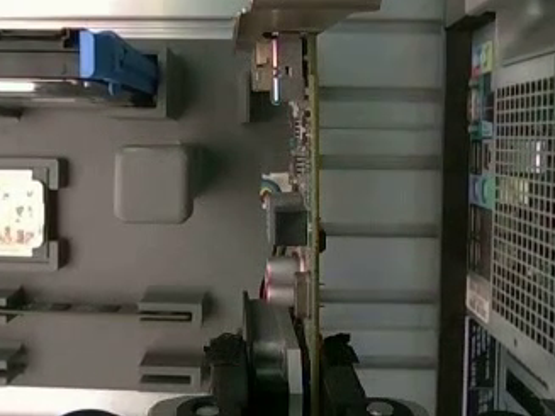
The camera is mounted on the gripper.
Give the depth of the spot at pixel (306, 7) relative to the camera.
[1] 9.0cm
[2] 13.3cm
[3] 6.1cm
[2] 13.3cm

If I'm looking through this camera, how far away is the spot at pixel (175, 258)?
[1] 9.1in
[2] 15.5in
[2] 15.5in

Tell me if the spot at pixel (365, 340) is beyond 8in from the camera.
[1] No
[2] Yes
[2] Yes

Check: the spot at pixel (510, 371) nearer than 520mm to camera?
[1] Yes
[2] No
[1] Yes

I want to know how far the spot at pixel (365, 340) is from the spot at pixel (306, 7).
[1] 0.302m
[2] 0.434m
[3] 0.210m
[1] 0.302m

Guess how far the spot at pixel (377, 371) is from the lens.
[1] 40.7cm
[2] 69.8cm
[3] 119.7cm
[1] 40.7cm

